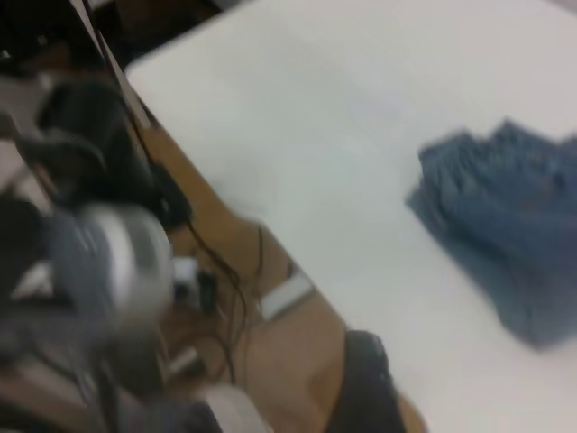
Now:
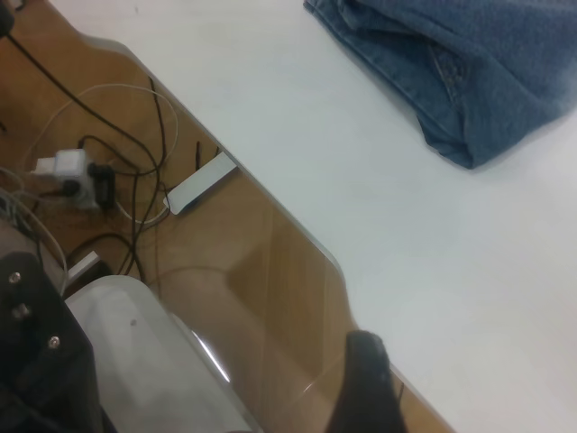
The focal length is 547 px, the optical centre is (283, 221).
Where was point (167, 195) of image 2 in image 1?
[260, 301]
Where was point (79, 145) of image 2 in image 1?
[191, 254]
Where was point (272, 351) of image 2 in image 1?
out of view
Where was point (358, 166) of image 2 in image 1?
[442, 339]
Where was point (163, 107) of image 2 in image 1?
hidden
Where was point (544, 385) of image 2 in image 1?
out of view
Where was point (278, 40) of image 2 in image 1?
[381, 226]
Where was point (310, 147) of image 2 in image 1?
[404, 319]
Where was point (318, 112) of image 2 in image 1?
[411, 289]
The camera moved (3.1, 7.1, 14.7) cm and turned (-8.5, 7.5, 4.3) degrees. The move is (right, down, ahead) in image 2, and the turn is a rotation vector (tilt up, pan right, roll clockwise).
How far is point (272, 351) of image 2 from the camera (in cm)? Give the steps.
Match in image 1: out of view, so can't triangulate
Estimated depth ≈ 112.4 cm
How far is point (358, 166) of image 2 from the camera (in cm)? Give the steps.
Match in image 1: (442, 339)
Lens distortion: small
Corrected for the turn = (442, 339) rotated by (8.5, -7.5, -4.3) degrees = (369, 245)
Parallax in y = 245 − 166 = 79 px
Pixels from centre = 245 − 221 = 24 px
Depth = (focal length × move down − pixels from centre × move ahead) ÷ parallax = (547 × 7.1 − 24 × 14.7) ÷ 79 = (3883.7 − 352.8) ÷ 79 = 3530.9 ÷ 79 = 44.7 cm
